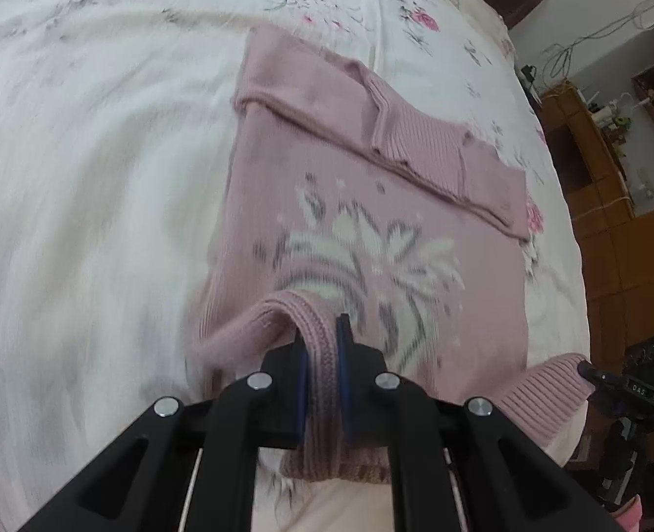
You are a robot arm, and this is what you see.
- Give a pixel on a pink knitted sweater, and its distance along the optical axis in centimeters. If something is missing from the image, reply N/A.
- <370, 204>, 29 cm
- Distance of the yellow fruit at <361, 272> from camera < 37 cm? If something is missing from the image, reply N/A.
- N/A
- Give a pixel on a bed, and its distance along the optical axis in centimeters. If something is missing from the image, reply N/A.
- <76, 174>, 15 cm
